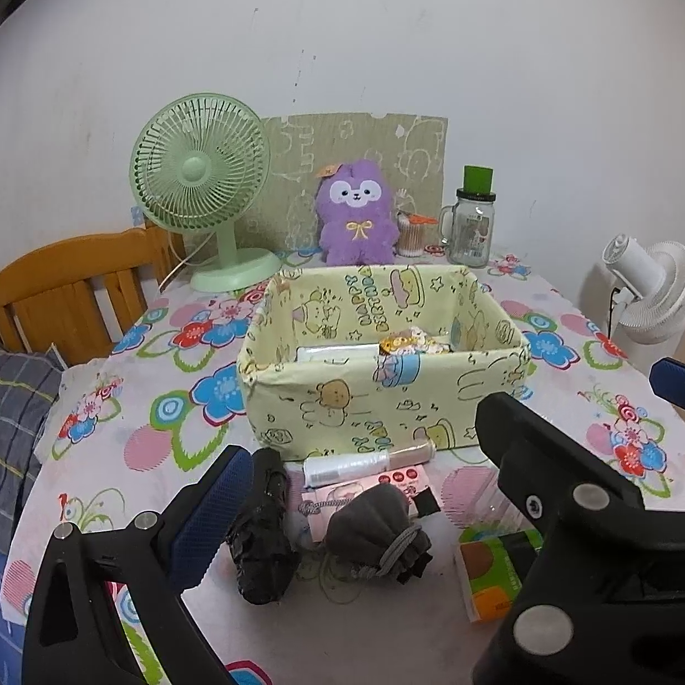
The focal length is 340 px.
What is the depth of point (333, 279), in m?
0.32
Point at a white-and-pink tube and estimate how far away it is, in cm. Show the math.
Pixel: (365, 460)
Endpoints: (303, 474), (434, 455)
Apparent size = sqrt((434 - 303)^2 + (474 - 455)^2) = 132 px
Physical size: about 9.5 cm
Distance from the camera = focal length * physical size / apparent size = 340 * 9.5 / 132 = 24.5 cm
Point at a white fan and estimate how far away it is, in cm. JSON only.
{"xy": [655, 290], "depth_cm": 63.0}
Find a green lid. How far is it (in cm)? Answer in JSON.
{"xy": [478, 180], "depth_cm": 52.5}
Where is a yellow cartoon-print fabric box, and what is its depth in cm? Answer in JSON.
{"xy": [383, 414], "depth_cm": 22.6}
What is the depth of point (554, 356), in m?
0.38
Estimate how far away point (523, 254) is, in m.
0.76
